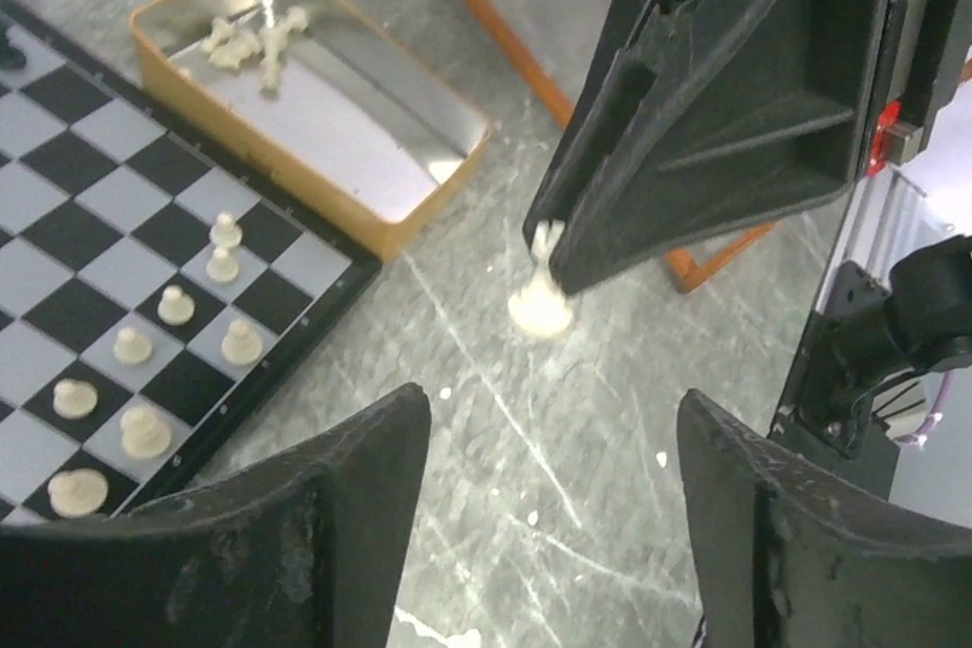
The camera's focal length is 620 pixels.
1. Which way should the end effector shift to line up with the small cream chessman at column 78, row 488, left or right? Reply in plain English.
Looks like left.
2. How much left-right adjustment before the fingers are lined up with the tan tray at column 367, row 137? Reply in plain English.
5.7 inches left, more or less.
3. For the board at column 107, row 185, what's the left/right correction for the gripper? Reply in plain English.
10.0 inches left, roughly.
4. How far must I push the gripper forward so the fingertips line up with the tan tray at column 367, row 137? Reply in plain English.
It's 11.5 inches.
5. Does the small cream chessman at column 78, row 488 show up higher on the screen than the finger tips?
No.
